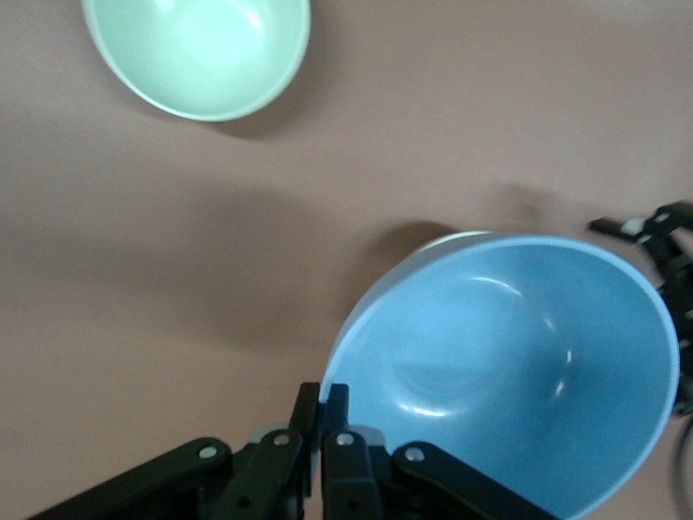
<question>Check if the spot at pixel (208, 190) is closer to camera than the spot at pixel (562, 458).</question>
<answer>no</answer>
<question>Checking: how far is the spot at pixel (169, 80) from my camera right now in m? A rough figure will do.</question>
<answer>0.30 meters</answer>
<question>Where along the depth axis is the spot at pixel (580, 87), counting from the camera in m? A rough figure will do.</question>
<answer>0.36 meters</answer>
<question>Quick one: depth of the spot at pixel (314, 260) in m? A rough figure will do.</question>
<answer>0.36 meters</answer>
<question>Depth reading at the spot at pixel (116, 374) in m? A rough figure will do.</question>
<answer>0.36 meters</answer>
